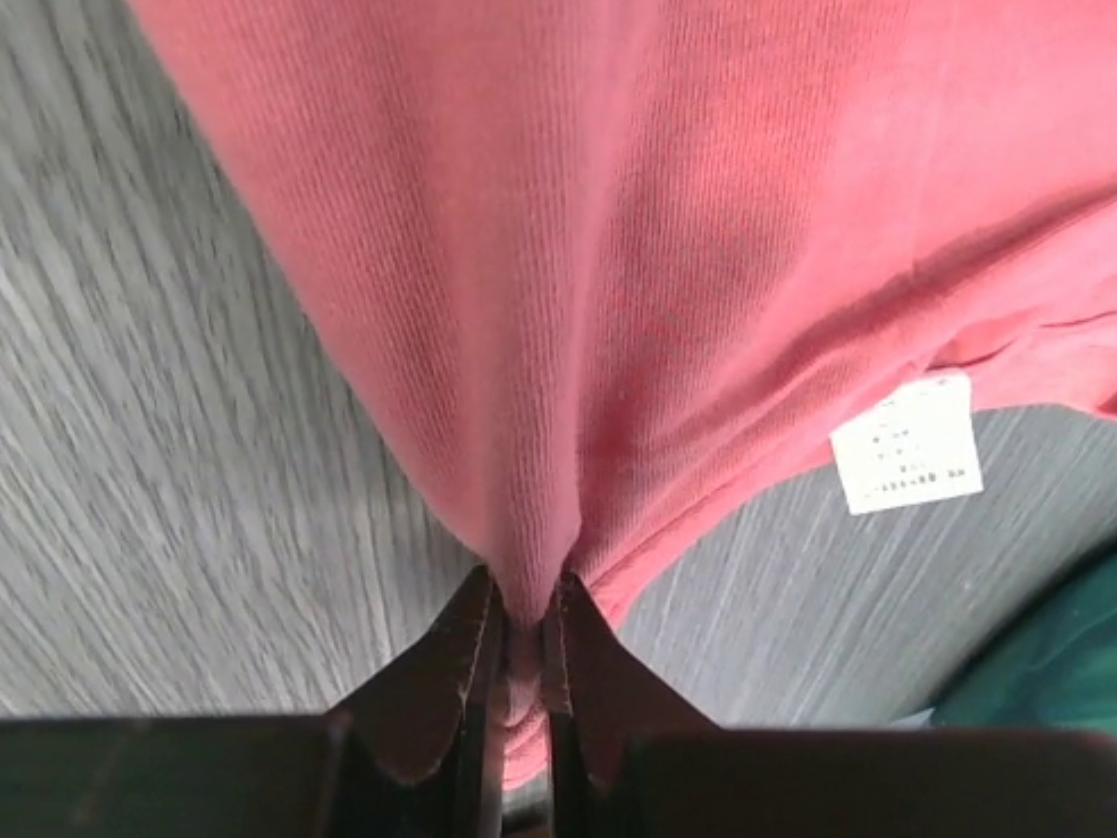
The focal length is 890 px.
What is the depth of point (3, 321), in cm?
10.6
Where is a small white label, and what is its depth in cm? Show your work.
Position in the image: (909, 450)
Endpoints: (836, 456), (970, 431)
Span in the image = √((970 - 836)² + (456 - 431)²) = 136 px
Physical span ≈ 2.9 cm
Depth = focal length × physical span / span in the image = 890 × 2.9 / 136 = 19.0 cm
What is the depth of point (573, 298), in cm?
11.9
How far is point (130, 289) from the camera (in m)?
0.109
